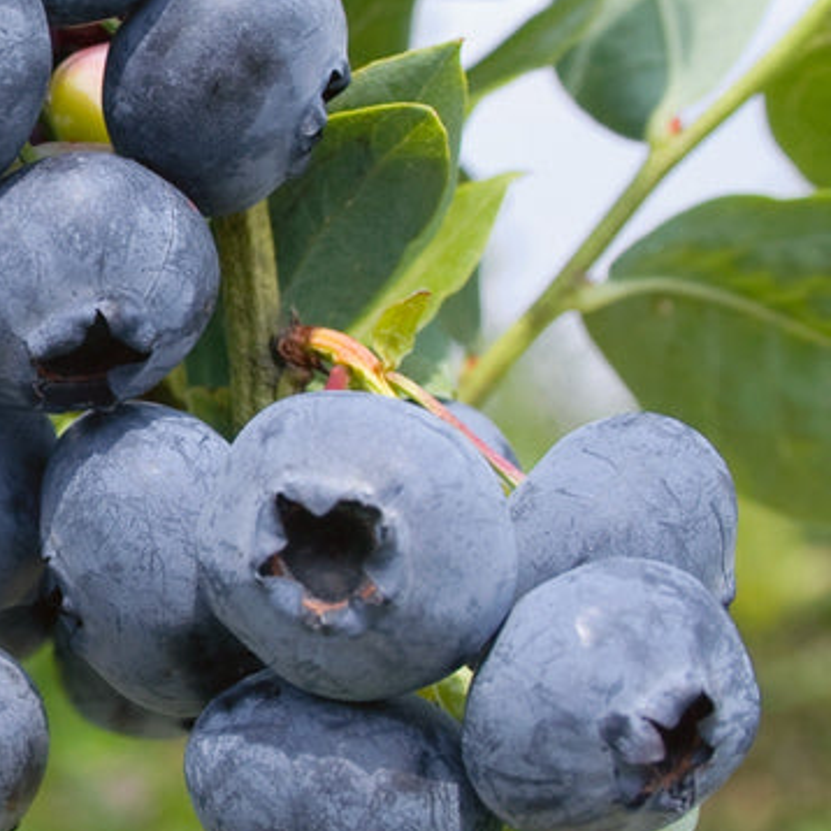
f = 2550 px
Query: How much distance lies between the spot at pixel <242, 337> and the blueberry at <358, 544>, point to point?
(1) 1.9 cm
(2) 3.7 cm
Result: 1
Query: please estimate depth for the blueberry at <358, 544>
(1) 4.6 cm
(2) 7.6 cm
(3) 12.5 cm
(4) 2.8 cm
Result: 3
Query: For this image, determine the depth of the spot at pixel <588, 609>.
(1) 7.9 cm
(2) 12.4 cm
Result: 2
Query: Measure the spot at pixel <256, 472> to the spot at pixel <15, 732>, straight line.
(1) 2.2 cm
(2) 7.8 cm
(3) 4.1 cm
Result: 1
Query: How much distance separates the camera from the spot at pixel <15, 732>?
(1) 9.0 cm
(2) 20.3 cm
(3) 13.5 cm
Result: 3
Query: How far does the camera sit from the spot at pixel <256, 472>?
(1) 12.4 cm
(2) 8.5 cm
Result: 1
